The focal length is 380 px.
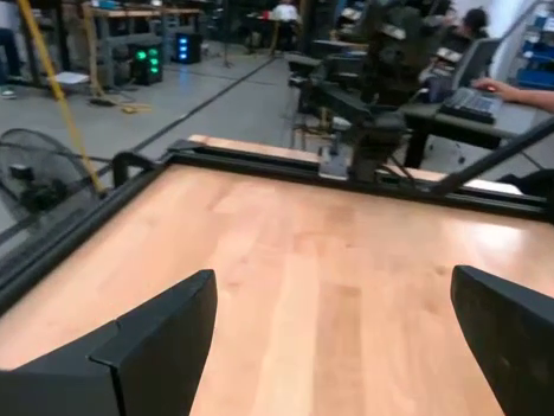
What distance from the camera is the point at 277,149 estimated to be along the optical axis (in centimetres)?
89.3

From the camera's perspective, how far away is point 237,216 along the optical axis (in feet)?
1.98

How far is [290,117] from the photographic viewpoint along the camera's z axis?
4.38m

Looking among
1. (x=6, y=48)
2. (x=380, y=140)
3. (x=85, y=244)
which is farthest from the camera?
(x=6, y=48)

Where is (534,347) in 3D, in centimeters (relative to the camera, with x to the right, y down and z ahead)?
(5.0, 2.7, 7.1)

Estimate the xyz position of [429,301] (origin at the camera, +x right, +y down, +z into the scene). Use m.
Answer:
(0.188, 0.116, 0.462)

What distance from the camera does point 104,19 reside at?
4.58 meters

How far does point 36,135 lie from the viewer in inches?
61.77

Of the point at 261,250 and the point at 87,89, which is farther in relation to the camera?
the point at 87,89

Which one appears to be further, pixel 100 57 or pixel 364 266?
pixel 100 57

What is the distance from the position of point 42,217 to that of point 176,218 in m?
1.45

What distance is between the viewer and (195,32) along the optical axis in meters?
5.96

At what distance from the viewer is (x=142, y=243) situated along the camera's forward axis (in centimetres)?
51.3

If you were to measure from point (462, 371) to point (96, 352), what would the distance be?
1.312 ft

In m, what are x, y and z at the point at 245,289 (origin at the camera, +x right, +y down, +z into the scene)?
(-0.036, 0.096, 0.452)

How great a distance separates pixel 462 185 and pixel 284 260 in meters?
0.40

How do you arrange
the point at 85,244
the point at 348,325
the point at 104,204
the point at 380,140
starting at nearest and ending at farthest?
the point at 348,325
the point at 85,244
the point at 104,204
the point at 380,140

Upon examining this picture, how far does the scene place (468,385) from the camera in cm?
35.6

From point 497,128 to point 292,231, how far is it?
77.5 cm

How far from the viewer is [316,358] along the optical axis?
1.218ft

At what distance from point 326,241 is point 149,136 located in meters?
3.15

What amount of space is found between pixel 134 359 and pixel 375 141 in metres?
0.66
